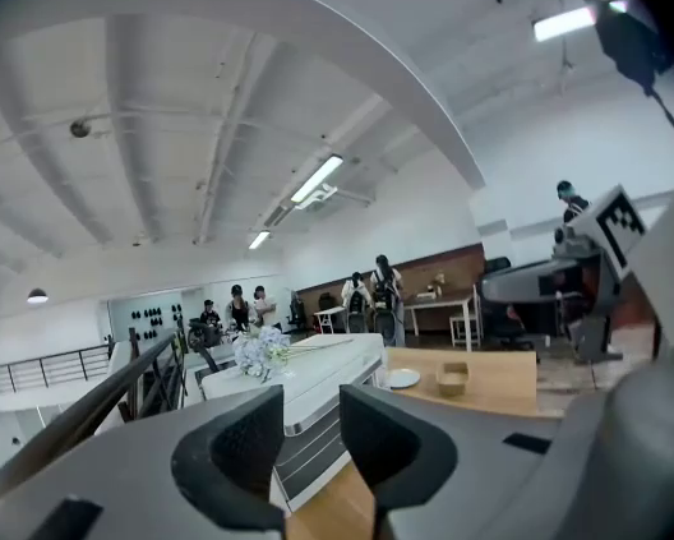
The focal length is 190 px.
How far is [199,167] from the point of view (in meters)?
2.549

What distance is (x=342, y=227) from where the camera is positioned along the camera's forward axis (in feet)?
15.185

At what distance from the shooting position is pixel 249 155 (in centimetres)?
265.6

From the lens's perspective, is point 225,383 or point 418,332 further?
point 418,332

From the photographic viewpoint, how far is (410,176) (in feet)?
10.978

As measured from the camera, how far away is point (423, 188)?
10.571 ft

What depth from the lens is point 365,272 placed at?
169.31 inches

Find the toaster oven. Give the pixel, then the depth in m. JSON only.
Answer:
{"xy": [329, 374], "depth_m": 0.336}

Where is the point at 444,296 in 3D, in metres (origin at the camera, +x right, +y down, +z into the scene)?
(1.664, 0.382, 2.801)

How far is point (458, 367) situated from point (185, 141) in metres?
3.624

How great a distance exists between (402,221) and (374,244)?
765 millimetres

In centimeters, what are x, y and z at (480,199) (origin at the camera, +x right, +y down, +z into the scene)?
(203.3, -101.2, 240.7)

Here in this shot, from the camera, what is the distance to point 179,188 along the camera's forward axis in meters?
2.789

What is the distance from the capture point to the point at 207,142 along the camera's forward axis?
7.053ft

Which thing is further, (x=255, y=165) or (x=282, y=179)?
(x=282, y=179)

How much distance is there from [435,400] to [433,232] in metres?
3.196

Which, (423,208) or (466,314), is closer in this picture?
(466,314)

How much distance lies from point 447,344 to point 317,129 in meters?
3.831
